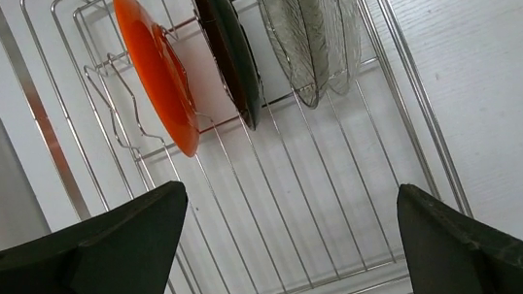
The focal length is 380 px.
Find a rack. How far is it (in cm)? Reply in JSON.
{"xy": [289, 240], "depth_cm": 41.9}
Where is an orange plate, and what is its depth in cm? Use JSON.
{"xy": [156, 60], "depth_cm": 27.8}
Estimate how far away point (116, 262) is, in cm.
9.7
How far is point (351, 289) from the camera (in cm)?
41.5
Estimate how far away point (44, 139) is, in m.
0.45
